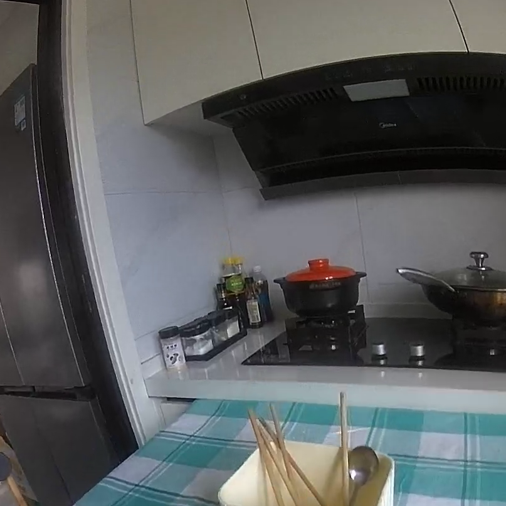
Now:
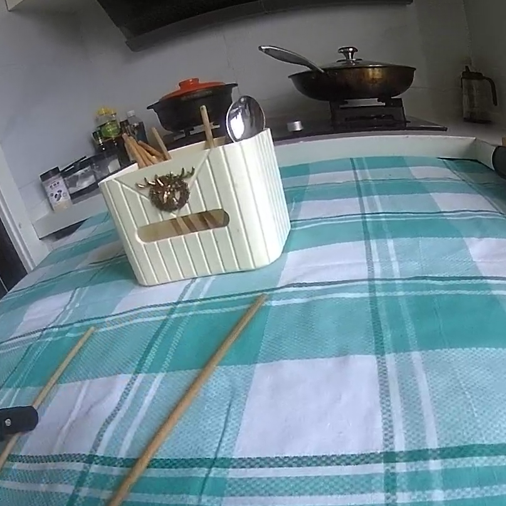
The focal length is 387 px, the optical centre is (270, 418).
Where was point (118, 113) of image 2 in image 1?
[245, 265]
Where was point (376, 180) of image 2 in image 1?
[483, 463]
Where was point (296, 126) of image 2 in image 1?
[419, 351]
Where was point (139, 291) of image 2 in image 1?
out of view
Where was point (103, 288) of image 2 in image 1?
out of view
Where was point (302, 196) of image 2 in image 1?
[410, 482]
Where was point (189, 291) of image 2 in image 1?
out of view
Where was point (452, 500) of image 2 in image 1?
out of view
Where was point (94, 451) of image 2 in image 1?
out of view
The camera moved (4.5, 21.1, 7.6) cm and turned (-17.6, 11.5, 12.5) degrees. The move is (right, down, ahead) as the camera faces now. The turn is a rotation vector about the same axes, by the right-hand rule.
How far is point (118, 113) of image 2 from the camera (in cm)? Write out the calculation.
Match in image 1: (245, 265)
Lens distortion: too large to triangulate
Depth ≈ 95.5 cm
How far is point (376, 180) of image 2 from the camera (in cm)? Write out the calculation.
Match in image 1: (483, 463)
Lens distortion: too large to triangulate
Depth ≈ 50.3 cm
